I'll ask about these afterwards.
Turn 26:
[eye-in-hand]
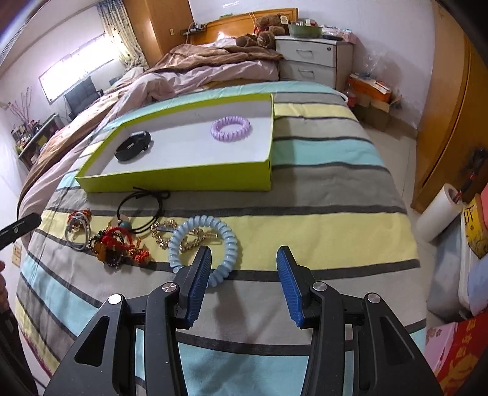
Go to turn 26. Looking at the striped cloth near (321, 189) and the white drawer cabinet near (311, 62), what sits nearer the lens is the striped cloth.
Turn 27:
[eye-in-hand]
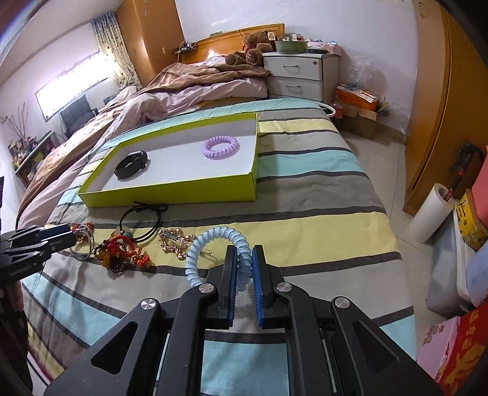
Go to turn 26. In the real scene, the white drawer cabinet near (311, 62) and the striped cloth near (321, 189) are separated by 1.090 metres, point to point.
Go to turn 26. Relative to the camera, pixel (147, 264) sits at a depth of 0.138 metres.
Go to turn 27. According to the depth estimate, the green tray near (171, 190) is 0.181 metres from the camera.
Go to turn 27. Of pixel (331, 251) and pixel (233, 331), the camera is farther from pixel (331, 251).
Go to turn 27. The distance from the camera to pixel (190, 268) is 0.123 metres.
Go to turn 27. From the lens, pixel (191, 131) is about 0.290 metres away.
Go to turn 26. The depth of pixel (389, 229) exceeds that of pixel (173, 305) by 0.049 metres.
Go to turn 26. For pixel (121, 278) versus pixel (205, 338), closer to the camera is pixel (205, 338).
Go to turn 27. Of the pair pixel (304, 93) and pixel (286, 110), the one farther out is pixel (304, 93).
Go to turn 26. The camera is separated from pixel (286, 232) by 0.137 metres.
